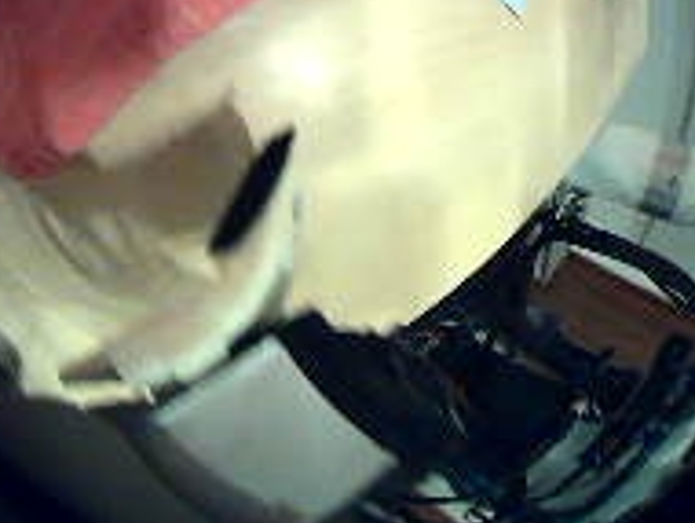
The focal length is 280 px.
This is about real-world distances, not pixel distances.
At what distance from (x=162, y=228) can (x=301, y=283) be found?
0.061m

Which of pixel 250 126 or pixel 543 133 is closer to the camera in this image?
pixel 250 126

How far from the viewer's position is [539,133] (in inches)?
5.98

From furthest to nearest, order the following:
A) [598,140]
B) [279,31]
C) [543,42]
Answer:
[598,140], [543,42], [279,31]

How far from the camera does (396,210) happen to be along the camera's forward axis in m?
0.124

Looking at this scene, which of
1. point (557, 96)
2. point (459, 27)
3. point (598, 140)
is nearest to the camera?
point (459, 27)

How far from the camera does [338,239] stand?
119 mm

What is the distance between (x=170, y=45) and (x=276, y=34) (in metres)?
0.030

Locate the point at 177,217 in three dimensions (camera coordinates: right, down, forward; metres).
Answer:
(-0.053, -0.009, 0.083)

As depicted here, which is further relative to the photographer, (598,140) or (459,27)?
(598,140)

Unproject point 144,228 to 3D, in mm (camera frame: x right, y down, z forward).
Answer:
(-64, -3, 81)

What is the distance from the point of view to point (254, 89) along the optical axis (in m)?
0.064

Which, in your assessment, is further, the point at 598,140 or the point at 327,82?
the point at 598,140

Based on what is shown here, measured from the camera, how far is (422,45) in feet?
0.246

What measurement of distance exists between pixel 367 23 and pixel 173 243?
98 mm

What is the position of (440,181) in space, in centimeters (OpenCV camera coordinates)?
(4.4, -3.5, 12.6)

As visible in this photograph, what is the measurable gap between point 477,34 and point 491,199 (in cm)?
10.3

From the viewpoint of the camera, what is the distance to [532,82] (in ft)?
0.386

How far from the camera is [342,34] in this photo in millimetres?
62

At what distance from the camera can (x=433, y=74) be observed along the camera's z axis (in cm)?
8.5

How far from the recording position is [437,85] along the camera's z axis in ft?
0.294

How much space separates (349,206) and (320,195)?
15 millimetres

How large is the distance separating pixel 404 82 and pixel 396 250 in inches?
3.25
